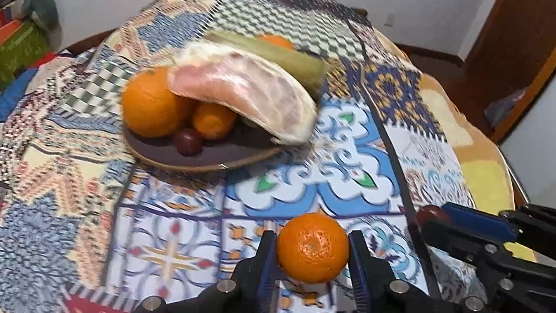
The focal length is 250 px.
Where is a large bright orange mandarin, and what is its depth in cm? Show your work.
Position in the image: (312, 244)
Edge pixels: (276, 248), (348, 248)
Span in the image = 348 - 276 = 72 px
Physical span ~ 3.2 cm
Distance from the camera = focal length * physical span / span in the image = 250 * 3.2 / 72 = 11.1 cm
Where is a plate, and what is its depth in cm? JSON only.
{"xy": [248, 145], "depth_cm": 19.1}
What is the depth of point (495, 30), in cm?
136.4
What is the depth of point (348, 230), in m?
0.166
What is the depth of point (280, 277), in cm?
14.1
